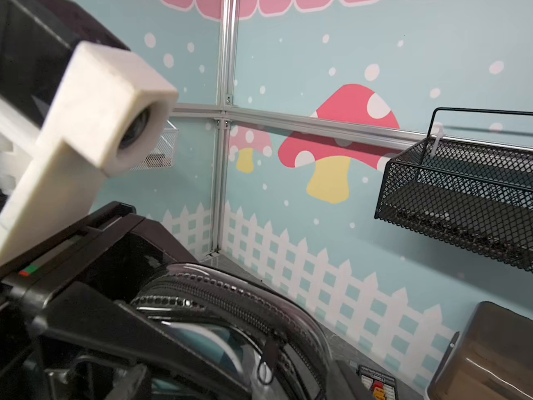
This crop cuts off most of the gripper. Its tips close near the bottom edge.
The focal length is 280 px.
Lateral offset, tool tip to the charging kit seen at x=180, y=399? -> Left 0.021 m.
